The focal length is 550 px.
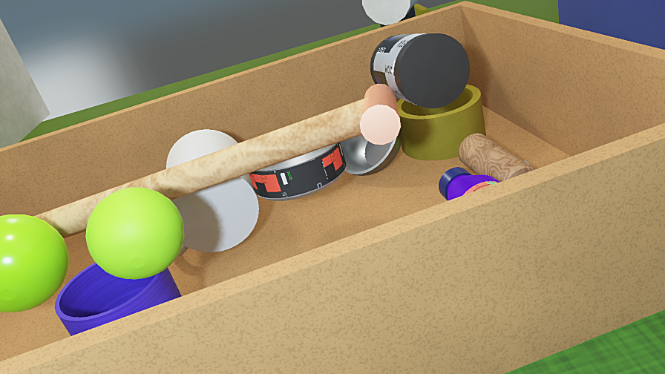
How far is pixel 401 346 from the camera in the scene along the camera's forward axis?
0.297 metres

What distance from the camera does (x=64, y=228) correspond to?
0.453 metres

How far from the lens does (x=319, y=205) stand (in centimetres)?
54.9

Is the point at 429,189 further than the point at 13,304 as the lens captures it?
Yes

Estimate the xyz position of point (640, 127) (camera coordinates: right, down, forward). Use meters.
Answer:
(0.229, -0.044, 0.407)

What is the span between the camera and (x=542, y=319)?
12.40 inches

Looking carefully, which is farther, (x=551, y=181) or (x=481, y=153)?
(x=481, y=153)

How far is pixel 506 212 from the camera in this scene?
0.907ft

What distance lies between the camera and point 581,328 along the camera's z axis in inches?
12.84

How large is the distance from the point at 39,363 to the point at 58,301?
12.6 cm

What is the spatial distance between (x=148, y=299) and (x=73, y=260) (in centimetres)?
27.4

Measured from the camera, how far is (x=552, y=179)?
10.82 inches

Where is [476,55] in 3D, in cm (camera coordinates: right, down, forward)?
(16.6, -15.1, 63.1)

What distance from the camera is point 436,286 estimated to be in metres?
0.285

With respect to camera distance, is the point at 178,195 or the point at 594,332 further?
the point at 178,195

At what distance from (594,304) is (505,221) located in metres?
0.093

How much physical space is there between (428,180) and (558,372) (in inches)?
9.87
